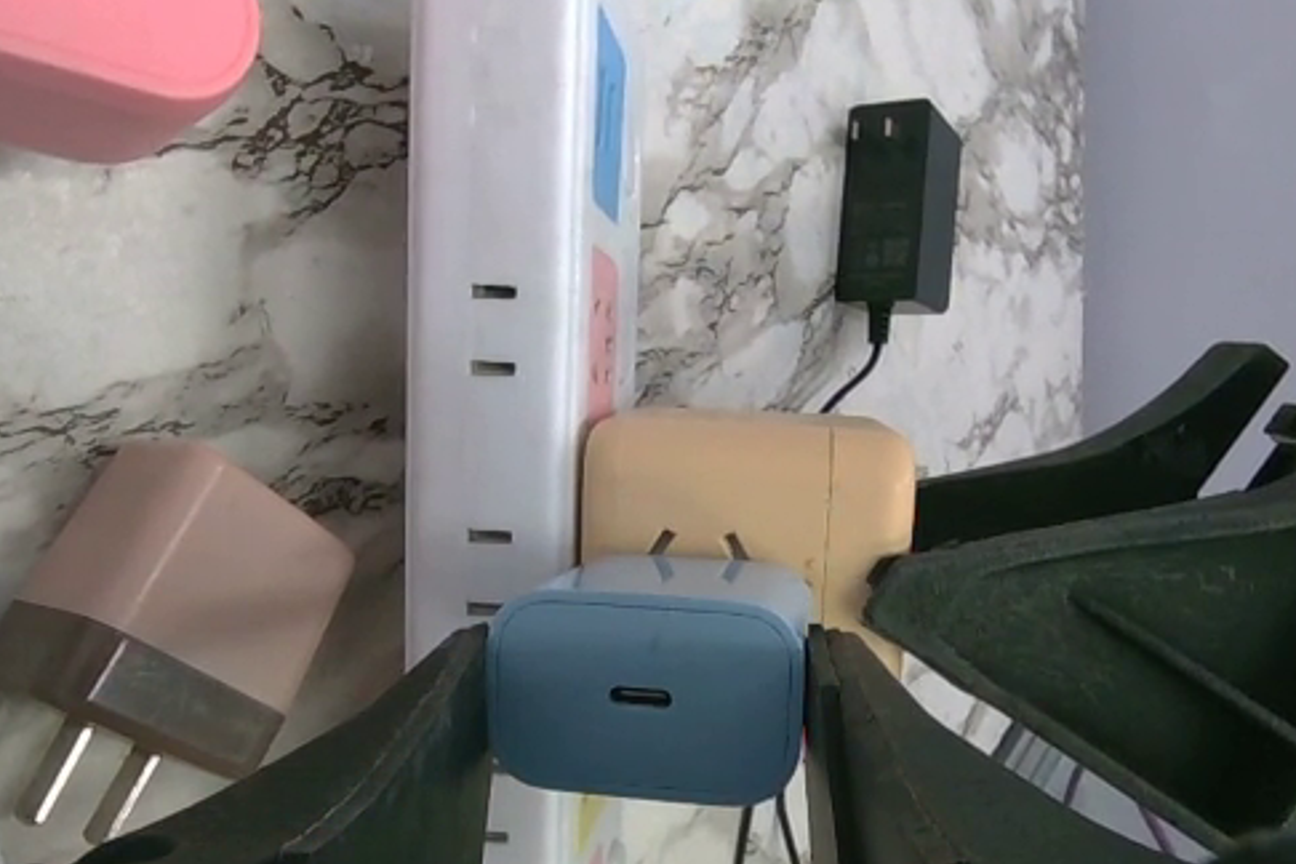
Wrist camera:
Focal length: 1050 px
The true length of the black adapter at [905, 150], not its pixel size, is 77mm.
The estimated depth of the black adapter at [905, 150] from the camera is 381mm.
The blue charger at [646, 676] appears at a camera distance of 136mm.
